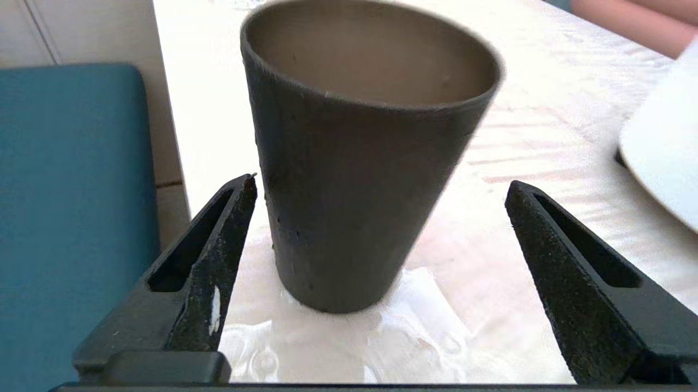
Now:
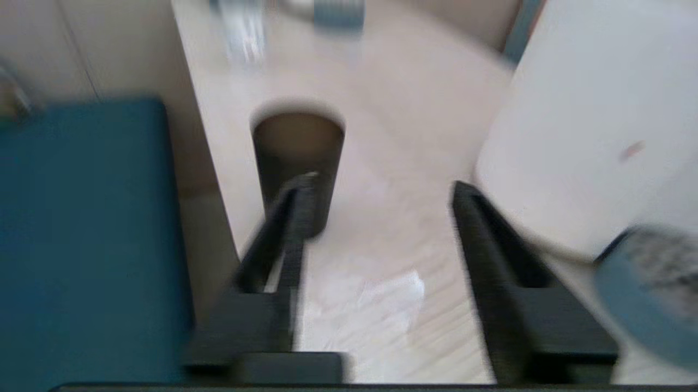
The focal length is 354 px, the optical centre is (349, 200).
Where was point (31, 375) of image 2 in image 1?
out of view
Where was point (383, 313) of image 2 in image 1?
out of view
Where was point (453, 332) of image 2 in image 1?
out of view
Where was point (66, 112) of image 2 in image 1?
[14, 86]
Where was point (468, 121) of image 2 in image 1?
[561, 84]
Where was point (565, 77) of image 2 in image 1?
out of view
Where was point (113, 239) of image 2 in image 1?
[59, 251]
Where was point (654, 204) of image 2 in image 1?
out of view
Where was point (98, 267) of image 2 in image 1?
[34, 293]
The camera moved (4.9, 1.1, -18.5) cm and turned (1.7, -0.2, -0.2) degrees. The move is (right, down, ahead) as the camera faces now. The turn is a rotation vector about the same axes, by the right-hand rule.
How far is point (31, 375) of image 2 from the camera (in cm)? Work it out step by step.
Same point in image 1: out of view, so can't triangulate
Depth ~ 49.3 cm
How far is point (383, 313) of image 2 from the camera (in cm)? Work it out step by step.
Same point in image 1: out of view, so can't triangulate
Depth ~ 30.9 cm
